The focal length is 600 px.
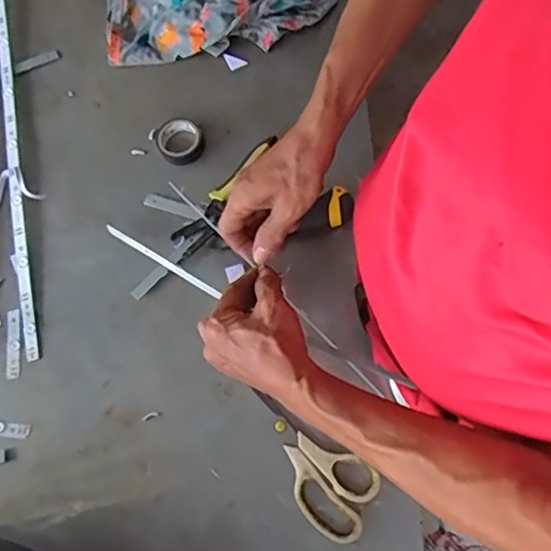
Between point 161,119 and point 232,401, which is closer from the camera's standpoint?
point 232,401

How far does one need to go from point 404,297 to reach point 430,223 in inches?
2.33

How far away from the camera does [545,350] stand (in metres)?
0.352

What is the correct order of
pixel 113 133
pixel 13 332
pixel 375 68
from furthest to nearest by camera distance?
pixel 113 133 > pixel 13 332 > pixel 375 68

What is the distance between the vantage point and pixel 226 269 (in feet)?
2.186

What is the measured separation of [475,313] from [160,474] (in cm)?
37.7

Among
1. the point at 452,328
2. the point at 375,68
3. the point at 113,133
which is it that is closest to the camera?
the point at 452,328

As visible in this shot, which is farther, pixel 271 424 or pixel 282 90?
pixel 282 90

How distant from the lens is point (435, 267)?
38.7 cm

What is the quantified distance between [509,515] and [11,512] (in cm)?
47.2

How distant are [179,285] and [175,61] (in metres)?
0.303

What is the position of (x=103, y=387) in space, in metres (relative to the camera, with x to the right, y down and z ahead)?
(-0.179, 0.116, 0.644)

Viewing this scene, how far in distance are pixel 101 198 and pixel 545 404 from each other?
0.531 metres

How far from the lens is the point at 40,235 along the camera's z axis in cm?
69.9

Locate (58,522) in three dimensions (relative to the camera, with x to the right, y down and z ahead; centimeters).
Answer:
(-20.8, 23.7, 60.4)

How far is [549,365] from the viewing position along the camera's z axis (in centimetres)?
35.6

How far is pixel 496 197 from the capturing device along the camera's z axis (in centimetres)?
34.4

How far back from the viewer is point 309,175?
1.681 feet

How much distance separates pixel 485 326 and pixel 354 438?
13.7cm

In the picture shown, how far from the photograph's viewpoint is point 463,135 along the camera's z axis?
353mm

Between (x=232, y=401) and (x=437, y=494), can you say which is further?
(x=232, y=401)

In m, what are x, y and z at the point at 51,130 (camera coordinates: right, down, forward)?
(-0.275, -0.179, 0.747)

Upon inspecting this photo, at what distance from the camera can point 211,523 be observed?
1.941 feet
